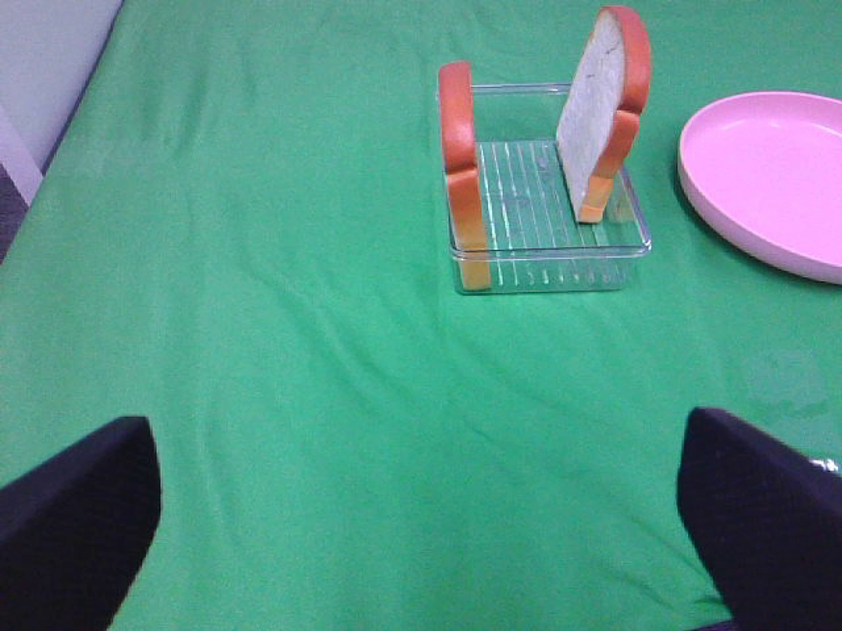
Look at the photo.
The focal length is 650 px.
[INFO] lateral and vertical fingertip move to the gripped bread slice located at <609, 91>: right 13.3 centimeters, up 4.0 centimeters
